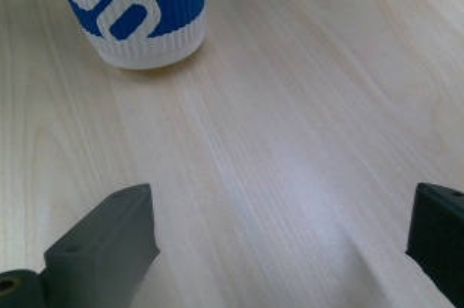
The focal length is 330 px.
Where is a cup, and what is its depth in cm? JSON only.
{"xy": [144, 33], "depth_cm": 14.3}
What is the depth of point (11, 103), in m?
0.167
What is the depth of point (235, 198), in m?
0.141
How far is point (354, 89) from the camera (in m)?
0.164
